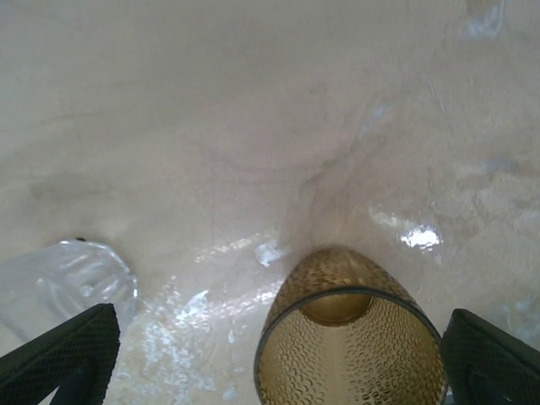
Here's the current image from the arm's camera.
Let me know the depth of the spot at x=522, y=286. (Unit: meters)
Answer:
~0.203 m.
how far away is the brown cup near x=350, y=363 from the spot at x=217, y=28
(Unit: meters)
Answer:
~0.188 m.
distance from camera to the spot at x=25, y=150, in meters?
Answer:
~0.215 m.
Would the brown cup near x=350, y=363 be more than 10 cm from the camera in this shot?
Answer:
Yes.
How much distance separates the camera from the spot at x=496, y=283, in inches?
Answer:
~8.0 in.
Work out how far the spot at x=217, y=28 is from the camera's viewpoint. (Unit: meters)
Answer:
~0.190 m.
